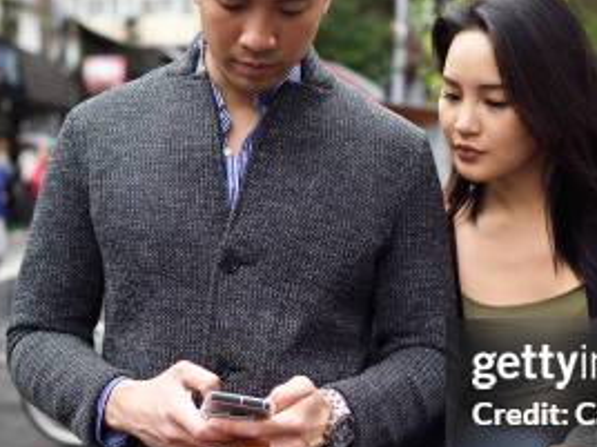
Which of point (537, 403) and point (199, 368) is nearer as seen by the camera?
point (199, 368)

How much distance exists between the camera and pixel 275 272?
1.85m

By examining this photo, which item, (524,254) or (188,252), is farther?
(524,254)

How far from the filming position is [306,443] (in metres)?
1.72

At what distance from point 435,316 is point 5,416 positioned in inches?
293

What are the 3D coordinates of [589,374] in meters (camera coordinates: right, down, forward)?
(0.44, 0.23, 2.15)

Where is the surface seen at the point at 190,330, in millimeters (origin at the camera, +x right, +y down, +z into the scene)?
(-141, 139, 1846)

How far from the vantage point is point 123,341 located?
1890 mm

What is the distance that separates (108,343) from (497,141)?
0.71m

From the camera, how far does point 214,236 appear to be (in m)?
1.87

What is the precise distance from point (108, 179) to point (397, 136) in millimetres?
402

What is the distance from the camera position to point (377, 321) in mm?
1939

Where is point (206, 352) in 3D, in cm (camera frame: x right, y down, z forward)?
(-12, 17, 184)

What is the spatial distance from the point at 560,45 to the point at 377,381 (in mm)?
696

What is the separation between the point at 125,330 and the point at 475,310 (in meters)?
0.59

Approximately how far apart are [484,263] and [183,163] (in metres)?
0.59

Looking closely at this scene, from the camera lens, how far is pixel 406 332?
192cm

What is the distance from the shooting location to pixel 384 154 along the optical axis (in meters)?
1.94

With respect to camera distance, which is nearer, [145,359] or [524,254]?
[145,359]

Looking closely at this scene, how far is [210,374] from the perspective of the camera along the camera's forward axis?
1716 millimetres

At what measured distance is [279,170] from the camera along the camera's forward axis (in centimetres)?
191
